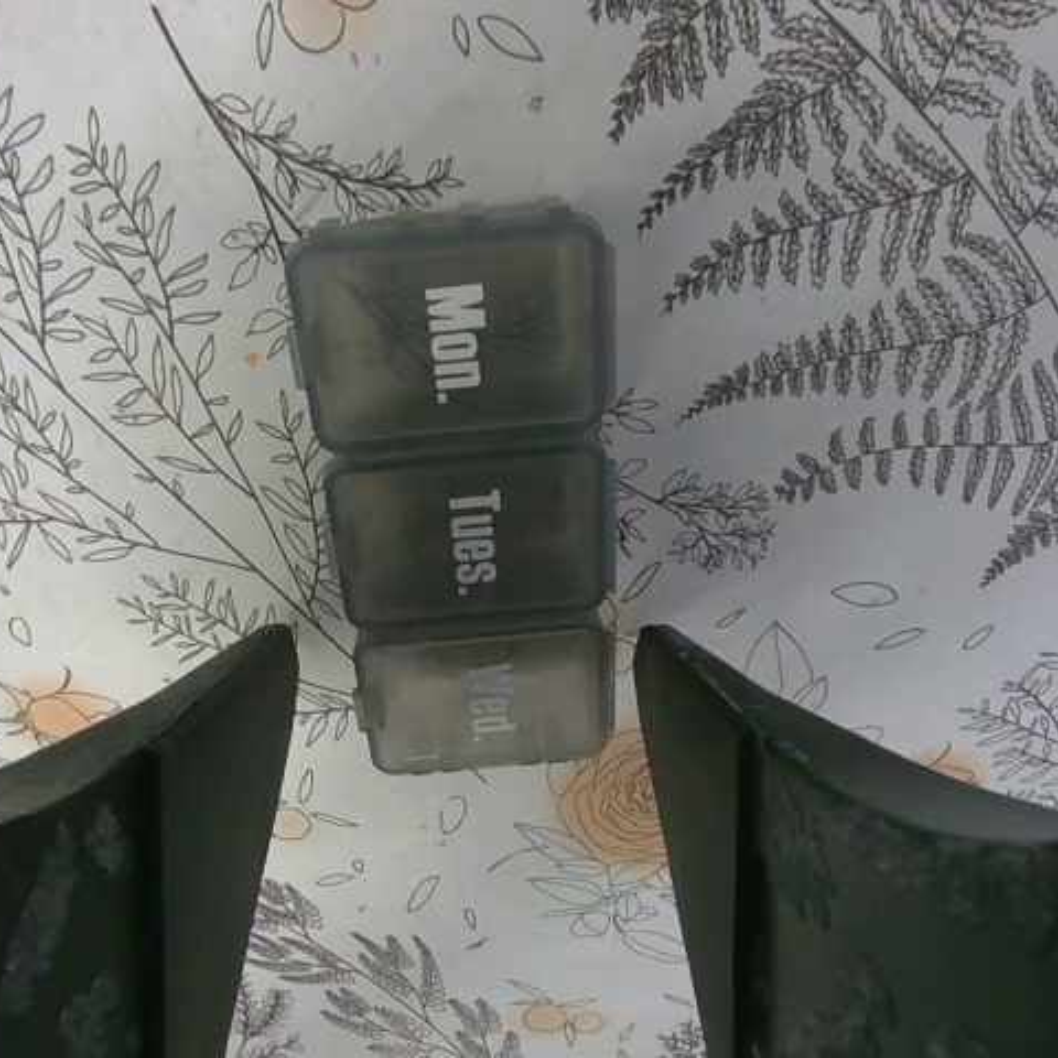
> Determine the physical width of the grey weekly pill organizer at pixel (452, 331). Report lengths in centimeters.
~4 cm
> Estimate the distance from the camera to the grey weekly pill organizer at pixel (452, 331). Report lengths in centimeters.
~11 cm
